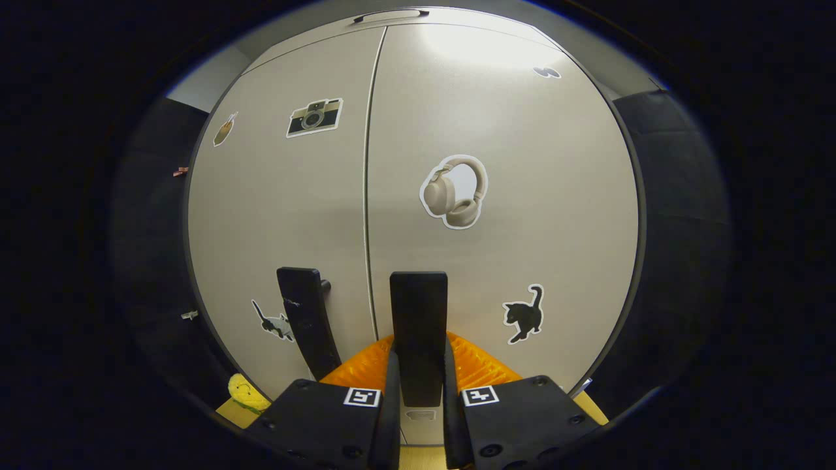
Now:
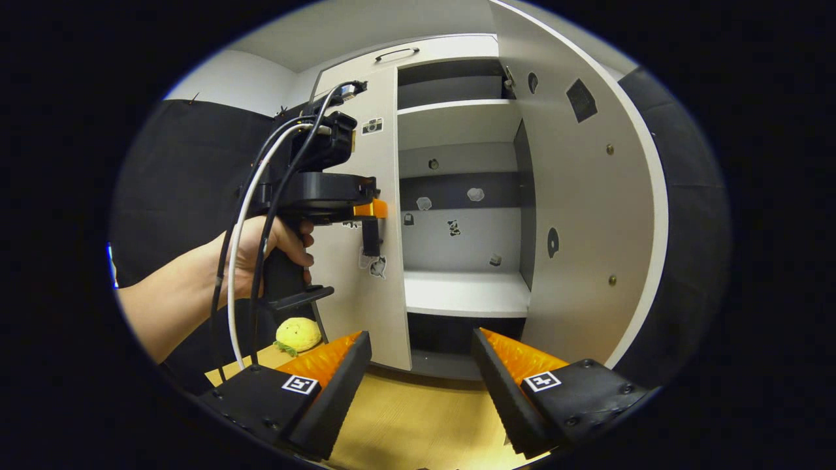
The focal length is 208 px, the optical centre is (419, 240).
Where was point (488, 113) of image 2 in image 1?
hidden
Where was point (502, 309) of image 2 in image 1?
hidden
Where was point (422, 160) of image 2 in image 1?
hidden
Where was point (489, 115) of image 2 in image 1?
hidden
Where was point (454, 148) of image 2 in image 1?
hidden
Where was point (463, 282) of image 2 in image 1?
hidden
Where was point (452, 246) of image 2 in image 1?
hidden
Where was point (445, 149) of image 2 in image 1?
hidden
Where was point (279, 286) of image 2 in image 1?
moved
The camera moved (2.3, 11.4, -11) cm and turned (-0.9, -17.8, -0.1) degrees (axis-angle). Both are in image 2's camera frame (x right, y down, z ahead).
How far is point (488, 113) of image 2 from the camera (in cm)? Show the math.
Match in image 1: hidden, so can't triangulate
Estimated depth ≈ 35.5 cm
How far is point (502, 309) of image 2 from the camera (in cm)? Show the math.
Match in image 1: hidden, so can't triangulate
Estimated depth ≈ 34.0 cm
